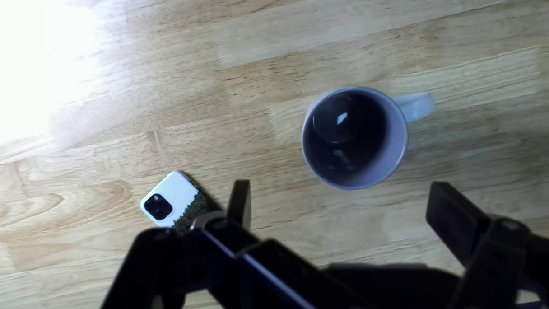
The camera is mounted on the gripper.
Q1. which of the surface at column 100, row 236 and the cup located at column 354, row 138 does the camera see from farther away
[A] the surface at column 100, row 236
[B] the cup located at column 354, row 138
A1. [A] the surface at column 100, row 236

Q2. which of the surface at column 36, row 174 and the surface at column 355, row 63 does the camera see from farther away
[A] the surface at column 36, row 174
[B] the surface at column 355, row 63
A2. [A] the surface at column 36, row 174

Q3. which of the surface at column 423, row 40 and the surface at column 186, row 207 does the camera see from farther away
[A] the surface at column 423, row 40
[B] the surface at column 186, row 207
A3. [B] the surface at column 186, row 207

Q4. How far into the scene is the surface at column 75, row 6, counting from the camera?
[A] 69 centimetres
[B] 38 centimetres
A4. [B] 38 centimetres

Q5. Estimate the distance from the camera to the surface at column 499, row 98.
[A] 18 centimetres
[B] 37 centimetres
[C] 77 centimetres
A5. [B] 37 centimetres

